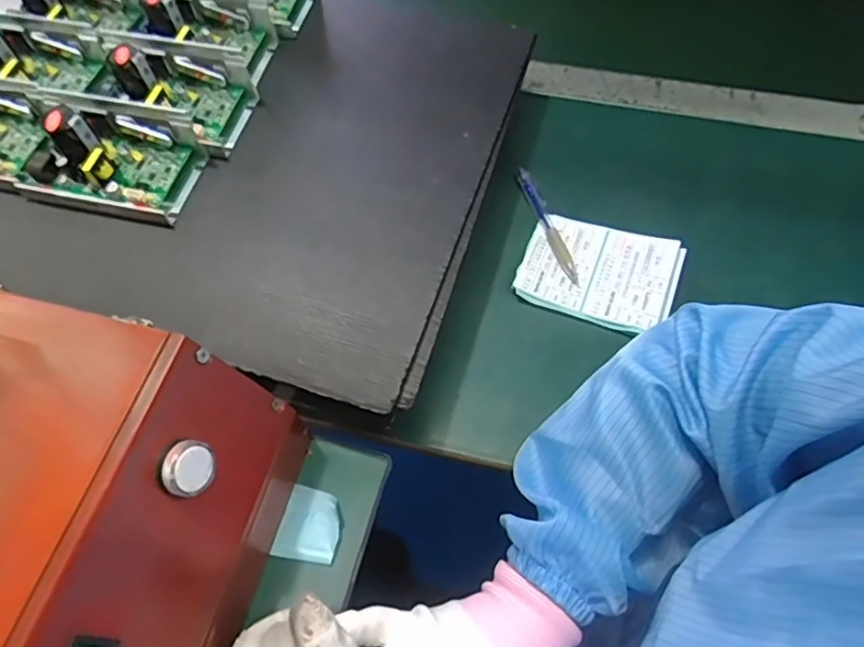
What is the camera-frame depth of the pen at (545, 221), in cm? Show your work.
Edge pixels: (518, 169), (578, 285)
Actual size across the view ≈ 11.9 cm
Size in the image = √((578 - 518)² + (285 - 169)²) = 131 px
Focal length ≈ 590 px
Depth = focal length · actual size / size in the image = 590 · 11.9 / 131 = 53.6 cm
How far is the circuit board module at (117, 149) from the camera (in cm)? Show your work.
Edge pixels: (0, 120), (208, 159)
Actual size across the view ≈ 16.8 cm
Size in the image = √((208 - 0)² + (159 - 120)²) = 212 px
Depth = focal length · actual size / size in the image = 590 · 16.8 / 212 = 46.8 cm
